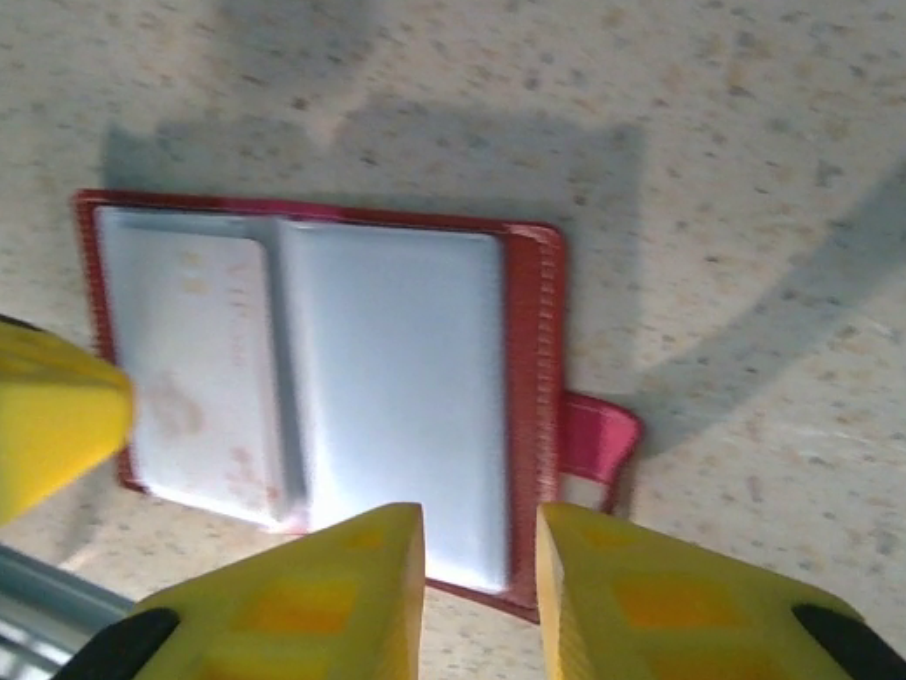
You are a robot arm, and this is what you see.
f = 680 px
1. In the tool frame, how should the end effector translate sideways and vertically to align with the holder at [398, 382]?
Left: 1.9cm, down: 2.5cm.
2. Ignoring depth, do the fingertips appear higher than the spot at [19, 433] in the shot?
No.
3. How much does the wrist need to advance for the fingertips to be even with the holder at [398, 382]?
7.3cm.
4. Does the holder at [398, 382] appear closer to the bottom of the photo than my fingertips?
No.
